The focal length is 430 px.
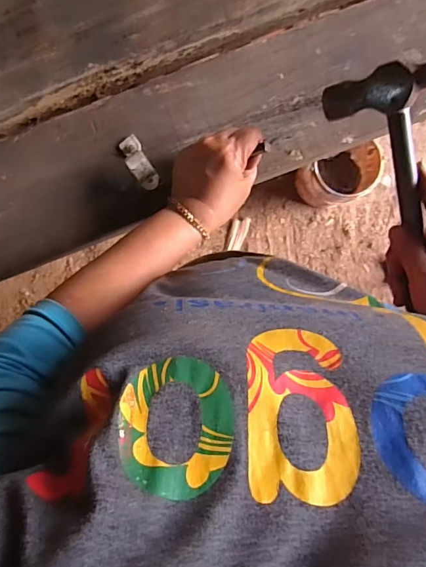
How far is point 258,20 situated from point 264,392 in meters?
0.453

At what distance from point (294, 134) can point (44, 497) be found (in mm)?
432

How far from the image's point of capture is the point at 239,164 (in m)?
0.407

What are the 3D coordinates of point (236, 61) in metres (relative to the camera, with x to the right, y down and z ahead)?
(0.023, -0.243, 0.471)

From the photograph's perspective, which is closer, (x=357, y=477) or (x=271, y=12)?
(x=357, y=477)

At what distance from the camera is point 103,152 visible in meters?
0.460

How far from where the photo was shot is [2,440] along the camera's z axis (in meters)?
0.225

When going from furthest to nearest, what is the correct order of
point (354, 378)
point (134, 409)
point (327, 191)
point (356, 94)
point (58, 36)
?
1. point (327, 191)
2. point (58, 36)
3. point (356, 94)
4. point (354, 378)
5. point (134, 409)

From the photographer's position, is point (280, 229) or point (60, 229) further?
point (280, 229)

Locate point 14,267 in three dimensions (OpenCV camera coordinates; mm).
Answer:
(-225, -18, 459)

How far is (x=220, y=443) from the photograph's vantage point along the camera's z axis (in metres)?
0.189

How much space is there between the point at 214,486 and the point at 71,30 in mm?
481

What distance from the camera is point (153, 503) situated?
164 millimetres

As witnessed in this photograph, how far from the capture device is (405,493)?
188 millimetres

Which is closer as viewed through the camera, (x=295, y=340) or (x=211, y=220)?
(x=295, y=340)

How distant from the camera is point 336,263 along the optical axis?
1.298m

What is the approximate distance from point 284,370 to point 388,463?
60 mm

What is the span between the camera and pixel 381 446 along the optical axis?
202mm

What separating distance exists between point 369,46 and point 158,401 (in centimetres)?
46.7

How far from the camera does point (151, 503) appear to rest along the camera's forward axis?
0.164 metres

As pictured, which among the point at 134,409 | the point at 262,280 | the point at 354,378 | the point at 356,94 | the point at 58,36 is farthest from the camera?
the point at 58,36

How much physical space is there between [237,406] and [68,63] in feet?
1.404

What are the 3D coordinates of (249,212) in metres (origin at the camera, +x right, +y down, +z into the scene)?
(0.102, -0.210, 1.275)
